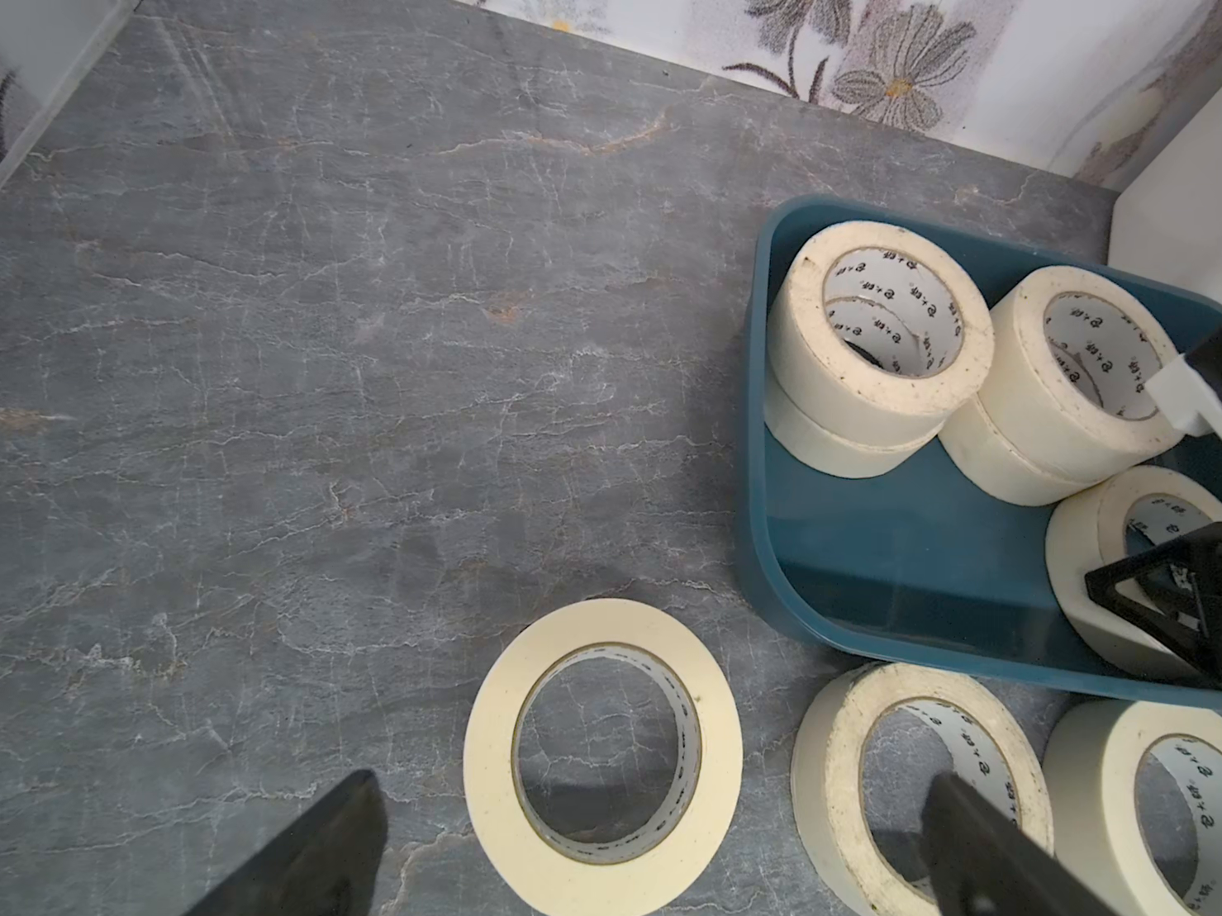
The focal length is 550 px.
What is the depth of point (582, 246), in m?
0.370
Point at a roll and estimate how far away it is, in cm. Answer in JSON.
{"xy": [586, 882], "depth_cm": 21.1}
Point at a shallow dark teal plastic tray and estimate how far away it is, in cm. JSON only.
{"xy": [894, 566], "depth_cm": 32.2}
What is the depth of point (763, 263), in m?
0.294
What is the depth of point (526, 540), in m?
0.291
